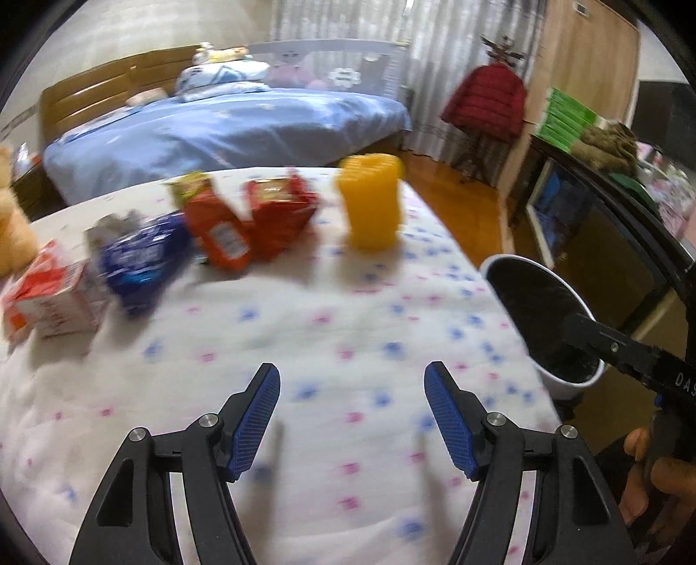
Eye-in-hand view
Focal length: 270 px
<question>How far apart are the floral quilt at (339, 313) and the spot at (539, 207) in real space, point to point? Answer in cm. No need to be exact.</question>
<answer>They're about 105 centimeters apart.</answer>
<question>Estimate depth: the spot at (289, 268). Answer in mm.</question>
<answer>I'd say 216 millimeters.</answer>
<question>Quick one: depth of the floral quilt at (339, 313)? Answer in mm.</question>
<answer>The depth is 193 millimeters.</answer>
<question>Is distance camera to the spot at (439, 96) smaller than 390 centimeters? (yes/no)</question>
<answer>yes</answer>
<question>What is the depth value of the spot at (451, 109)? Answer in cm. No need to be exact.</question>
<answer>I'd estimate 160 centimeters.</answer>
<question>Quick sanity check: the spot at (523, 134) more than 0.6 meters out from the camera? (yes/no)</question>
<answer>yes</answer>
